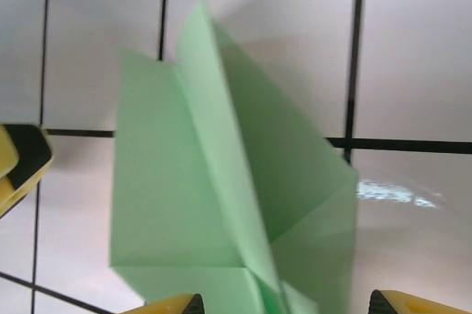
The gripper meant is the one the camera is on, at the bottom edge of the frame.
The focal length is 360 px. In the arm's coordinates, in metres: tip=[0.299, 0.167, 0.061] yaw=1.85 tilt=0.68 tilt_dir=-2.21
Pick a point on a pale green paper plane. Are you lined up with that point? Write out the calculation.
Pale green paper plane: pixel (199, 197)
Spot straight below the gripper: (345, 273)
Gap right in the image ≈ -0.063 m
Gap up in the image ≈ 0.032 m
Image right, in the arm's axes = (cos(yaw), sin(yaw)) = (cos(1.85), sin(1.85)) = (-0.276, 0.961)
Image up, in the arm's axes = (-sin(yaw), cos(yaw)) = (-0.961, -0.276)
Move = gap right × image right + gap up × image up = -0.063 × (-0.276, 0.961) + 0.032 × (-0.961, -0.276) = (-0.013, -0.069) m
Goal = tip + move = (0.299, 0.167) + (-0.013, -0.069) = (0.286, 0.098) m
Distance to move = √((-0.013)² + (-0.069)²) = 0.070 m
Lined up (within 0.02 m)? 0.070 ≥ 0.02, so no
